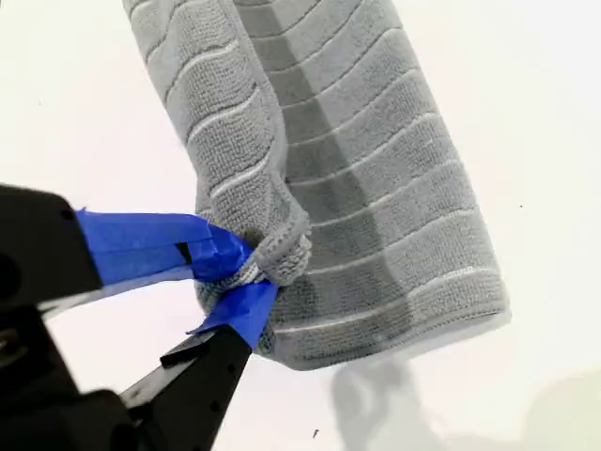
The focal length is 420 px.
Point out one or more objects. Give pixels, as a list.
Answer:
- towel (376, 179)

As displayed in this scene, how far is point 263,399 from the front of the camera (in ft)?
0.717

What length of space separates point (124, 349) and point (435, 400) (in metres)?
0.177

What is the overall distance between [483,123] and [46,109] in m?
0.291

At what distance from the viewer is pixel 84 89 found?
29.7cm

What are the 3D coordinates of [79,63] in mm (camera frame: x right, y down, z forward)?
(-157, -113, 299)

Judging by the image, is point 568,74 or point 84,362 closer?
point 568,74

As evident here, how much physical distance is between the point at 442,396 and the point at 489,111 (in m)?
0.132

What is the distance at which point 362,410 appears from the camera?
204 millimetres

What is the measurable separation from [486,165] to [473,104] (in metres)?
0.030

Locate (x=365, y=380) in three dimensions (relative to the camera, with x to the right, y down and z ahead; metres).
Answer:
(0.030, 0.075, 0.205)

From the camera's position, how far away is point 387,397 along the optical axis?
20.2 centimetres

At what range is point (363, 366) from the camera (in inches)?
8.09

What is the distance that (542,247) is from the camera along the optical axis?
0.178 meters

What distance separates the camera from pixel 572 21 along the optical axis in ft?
0.582

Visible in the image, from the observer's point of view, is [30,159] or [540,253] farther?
[30,159]

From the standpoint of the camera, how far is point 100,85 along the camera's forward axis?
29.3cm
